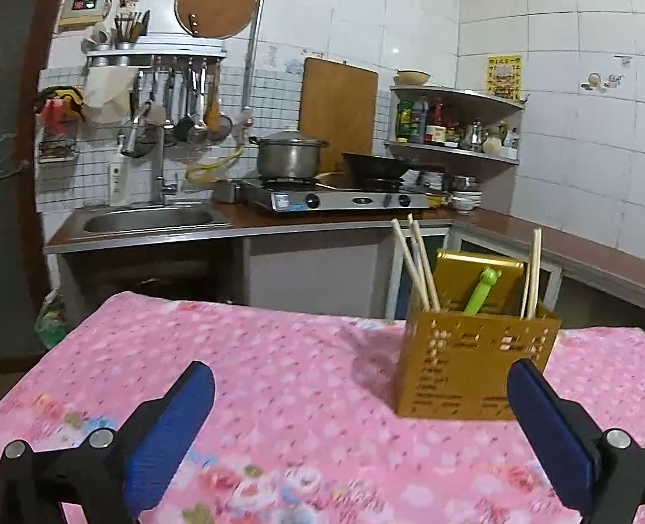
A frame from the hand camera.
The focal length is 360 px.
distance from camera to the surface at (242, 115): 143 centimeters
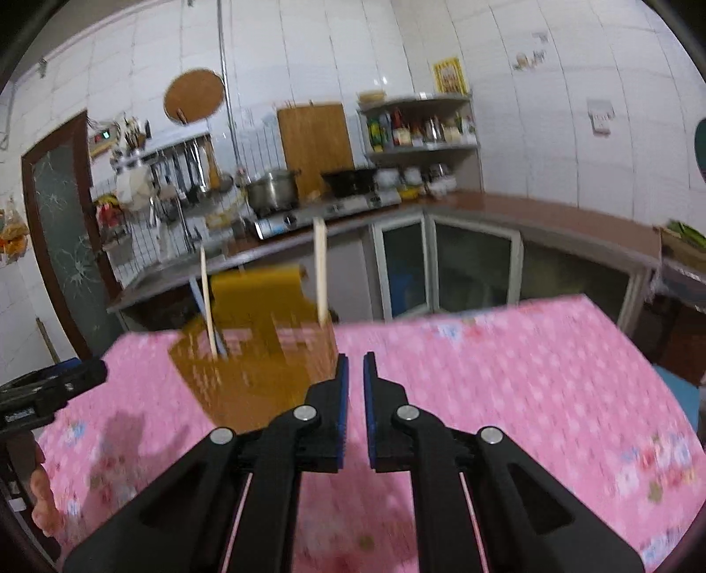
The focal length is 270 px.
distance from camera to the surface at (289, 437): 7 centimeters
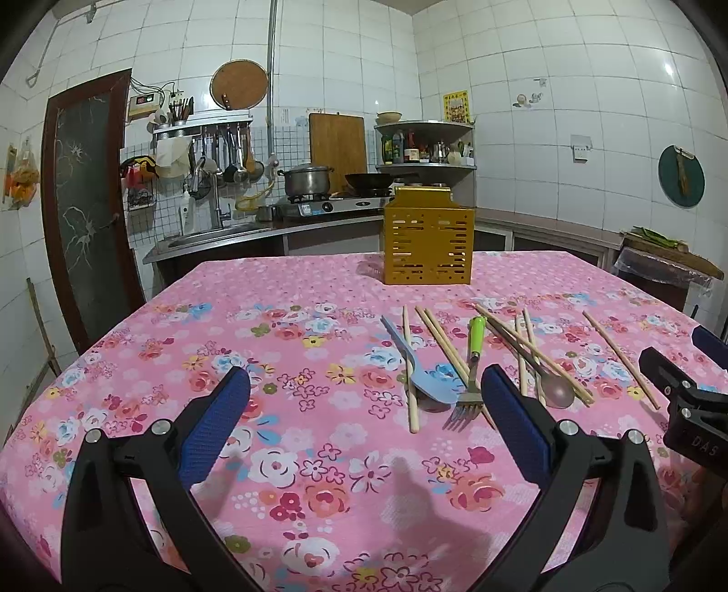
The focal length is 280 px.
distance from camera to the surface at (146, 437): 5 centimeters
